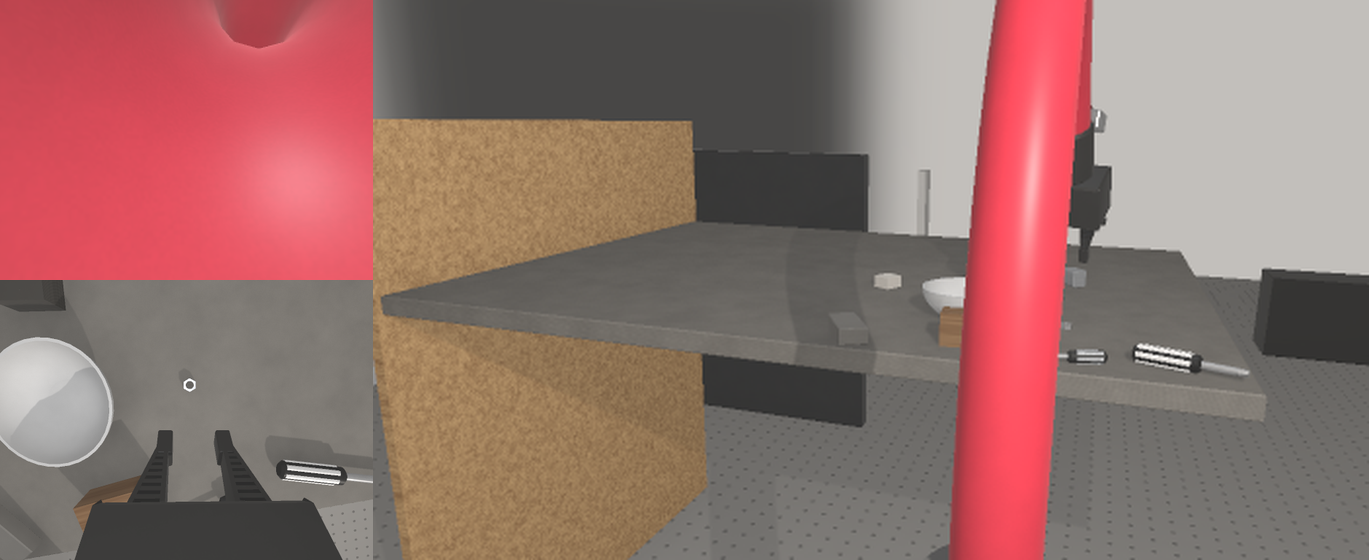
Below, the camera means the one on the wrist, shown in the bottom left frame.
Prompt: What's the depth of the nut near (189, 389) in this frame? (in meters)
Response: 0.249 m.

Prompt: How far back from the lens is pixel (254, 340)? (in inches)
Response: 9.6 in.

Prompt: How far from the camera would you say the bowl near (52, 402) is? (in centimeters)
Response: 25.9 cm.

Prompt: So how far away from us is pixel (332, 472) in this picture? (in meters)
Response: 0.248 m.

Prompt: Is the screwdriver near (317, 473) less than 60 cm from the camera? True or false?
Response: True.

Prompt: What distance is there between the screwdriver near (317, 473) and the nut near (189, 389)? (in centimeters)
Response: 16.8 cm.

